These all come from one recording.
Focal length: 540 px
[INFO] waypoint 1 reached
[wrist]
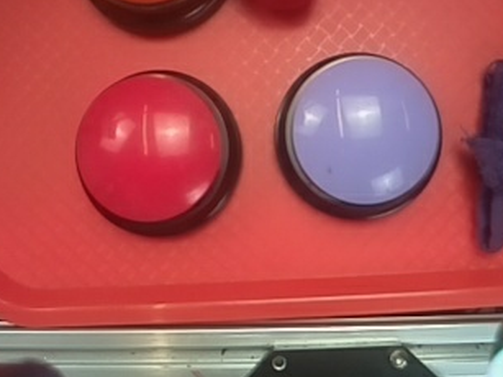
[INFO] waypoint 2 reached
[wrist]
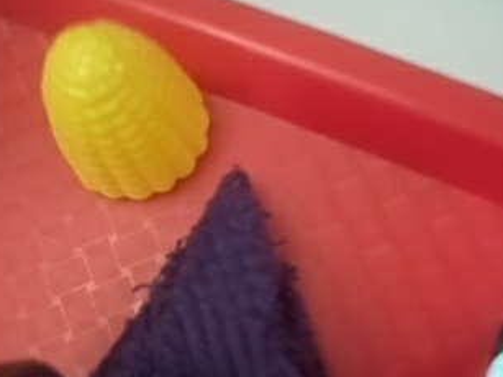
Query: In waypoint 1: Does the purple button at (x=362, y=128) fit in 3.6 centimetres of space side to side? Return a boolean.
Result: False
